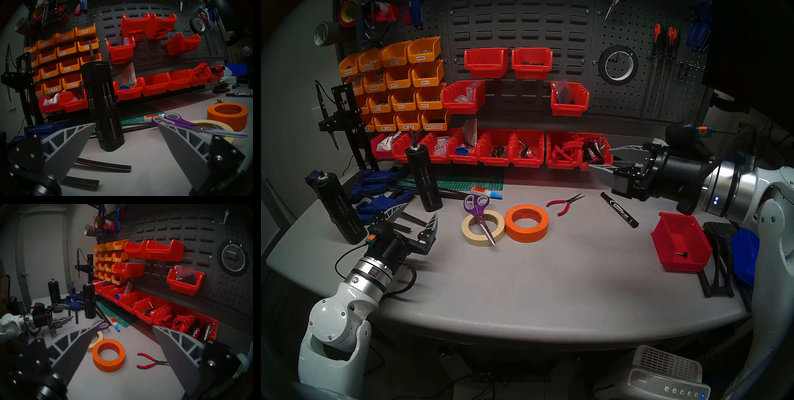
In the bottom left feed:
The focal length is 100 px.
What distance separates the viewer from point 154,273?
0.53 m

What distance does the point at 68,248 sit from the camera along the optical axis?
6.424 feet

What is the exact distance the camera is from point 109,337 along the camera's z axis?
0.44 m

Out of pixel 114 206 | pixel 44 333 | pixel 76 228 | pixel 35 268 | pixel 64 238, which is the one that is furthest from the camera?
pixel 64 238

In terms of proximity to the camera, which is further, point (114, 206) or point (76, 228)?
point (76, 228)

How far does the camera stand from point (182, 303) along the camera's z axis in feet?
1.48

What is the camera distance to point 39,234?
1.46 meters

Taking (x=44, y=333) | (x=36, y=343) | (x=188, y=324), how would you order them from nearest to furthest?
(x=36, y=343), (x=188, y=324), (x=44, y=333)

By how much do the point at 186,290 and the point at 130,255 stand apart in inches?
11.43

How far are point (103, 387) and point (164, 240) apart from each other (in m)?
0.64

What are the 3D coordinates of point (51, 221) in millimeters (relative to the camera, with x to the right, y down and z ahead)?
(-1511, -1632, 1497)

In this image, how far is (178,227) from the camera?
14.76 inches

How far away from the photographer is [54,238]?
167.8 cm

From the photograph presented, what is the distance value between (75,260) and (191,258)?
2.06m

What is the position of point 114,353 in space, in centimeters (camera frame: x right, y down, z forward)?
(-3.9, 20.3, 35.7)

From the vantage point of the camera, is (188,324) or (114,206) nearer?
(188,324)

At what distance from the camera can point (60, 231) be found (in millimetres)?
1702

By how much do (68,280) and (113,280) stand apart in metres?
1.99

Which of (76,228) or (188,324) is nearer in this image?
(188,324)

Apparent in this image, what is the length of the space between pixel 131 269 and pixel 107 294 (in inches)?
10.29

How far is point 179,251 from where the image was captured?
357 millimetres

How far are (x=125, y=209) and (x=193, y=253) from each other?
45.5cm

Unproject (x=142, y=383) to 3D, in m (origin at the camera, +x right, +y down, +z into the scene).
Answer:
(0.052, 0.251, 0.259)
